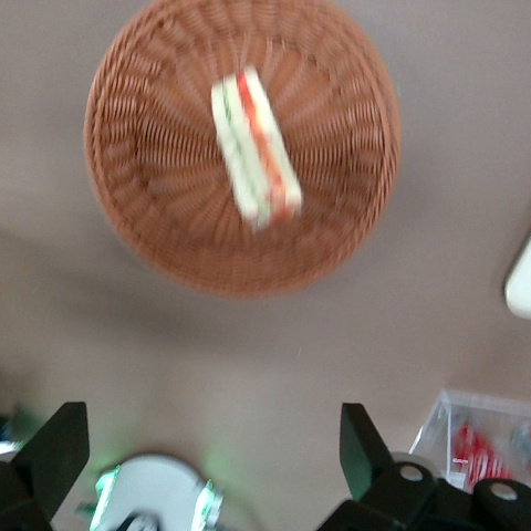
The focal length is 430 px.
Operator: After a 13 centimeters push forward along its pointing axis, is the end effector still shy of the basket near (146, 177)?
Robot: yes
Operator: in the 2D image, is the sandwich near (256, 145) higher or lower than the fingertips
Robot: higher
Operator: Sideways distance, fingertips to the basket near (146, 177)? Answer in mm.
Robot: left 97 millimeters
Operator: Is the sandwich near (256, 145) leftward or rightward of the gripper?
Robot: right
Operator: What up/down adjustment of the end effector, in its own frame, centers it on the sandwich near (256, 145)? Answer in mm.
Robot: up 123 millimeters
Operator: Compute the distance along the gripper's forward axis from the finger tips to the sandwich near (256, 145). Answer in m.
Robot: 0.219 meters
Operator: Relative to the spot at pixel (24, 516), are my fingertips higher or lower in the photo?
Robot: higher
